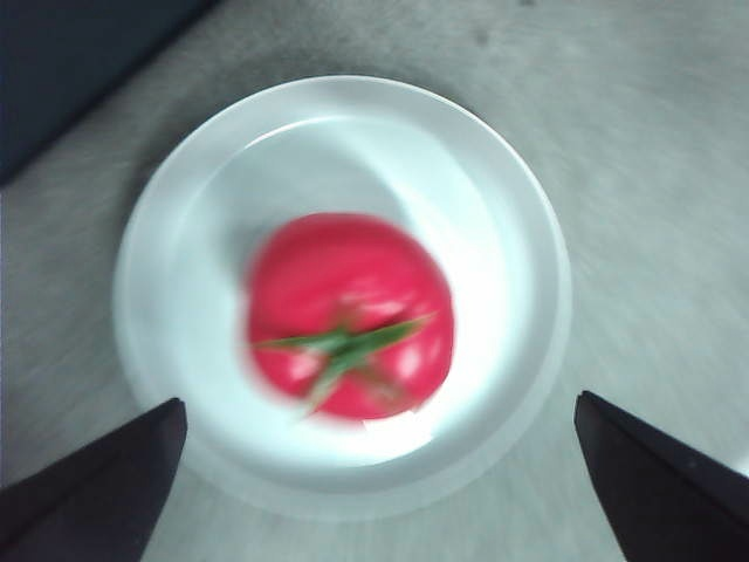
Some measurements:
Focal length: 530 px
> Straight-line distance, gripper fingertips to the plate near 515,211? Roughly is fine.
About 0.14 meters.
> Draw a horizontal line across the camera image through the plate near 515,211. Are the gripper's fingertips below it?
Yes.
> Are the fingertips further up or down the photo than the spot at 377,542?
Up.
